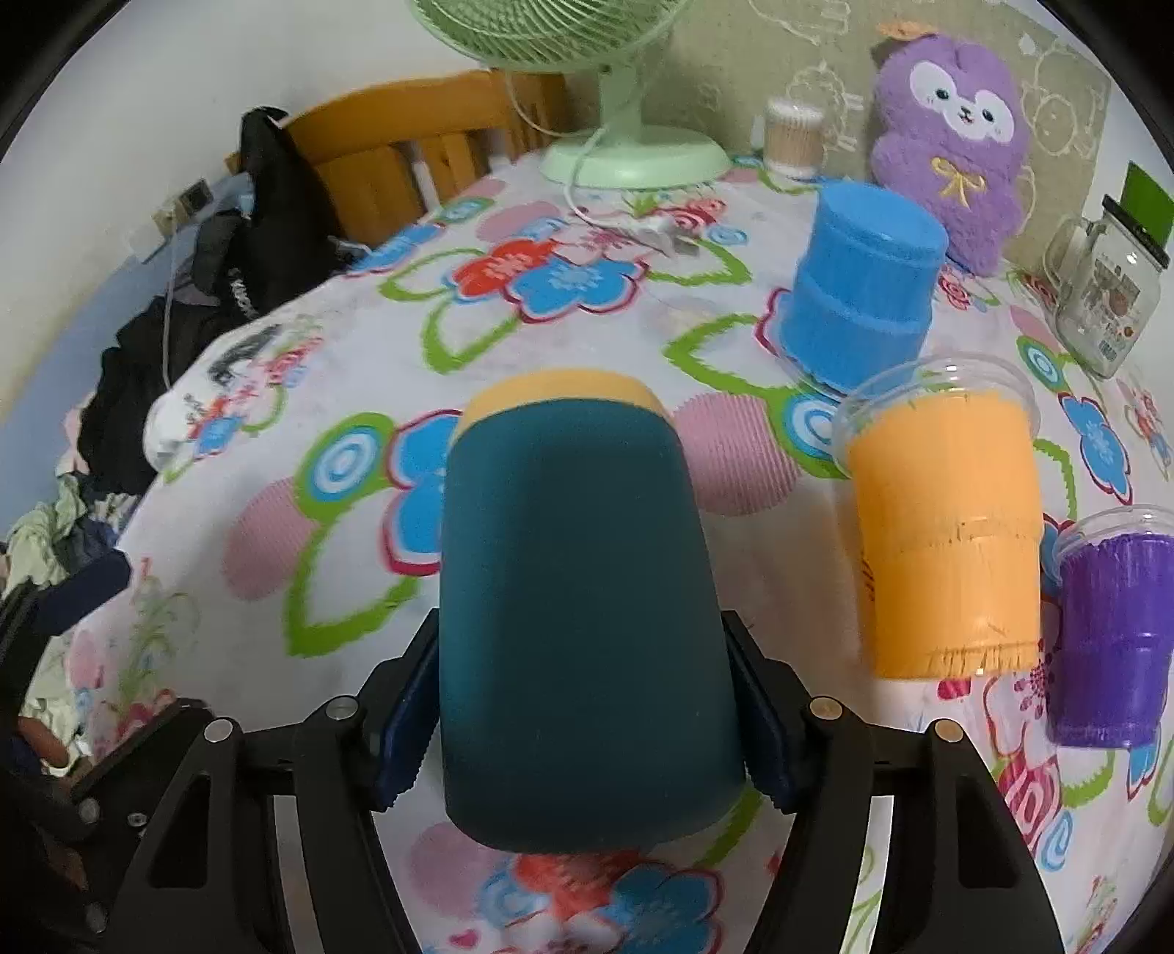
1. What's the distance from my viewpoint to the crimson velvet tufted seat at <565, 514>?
Crimson velvet tufted seat not visible.
